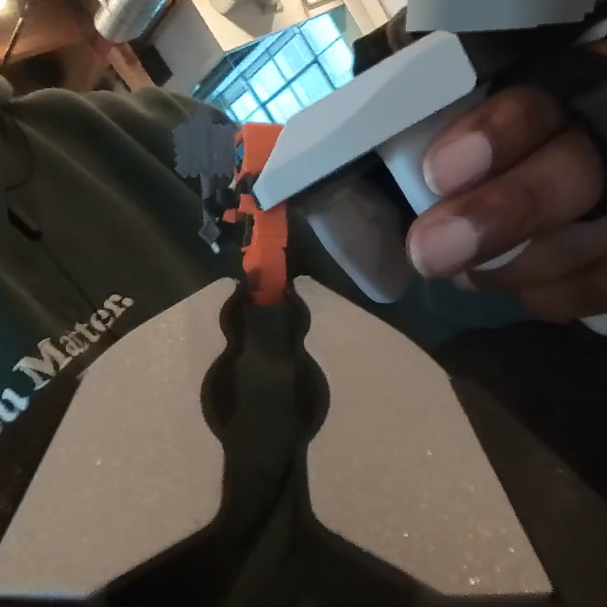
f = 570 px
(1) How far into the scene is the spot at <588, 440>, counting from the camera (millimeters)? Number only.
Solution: 247
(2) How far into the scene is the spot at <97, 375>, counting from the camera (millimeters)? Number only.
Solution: 93
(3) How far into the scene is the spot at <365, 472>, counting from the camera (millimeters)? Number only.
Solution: 78
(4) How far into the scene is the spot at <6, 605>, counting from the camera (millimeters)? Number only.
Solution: 60
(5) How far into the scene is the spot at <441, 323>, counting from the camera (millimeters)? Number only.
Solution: 409
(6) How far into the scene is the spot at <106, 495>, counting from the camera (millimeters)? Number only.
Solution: 72
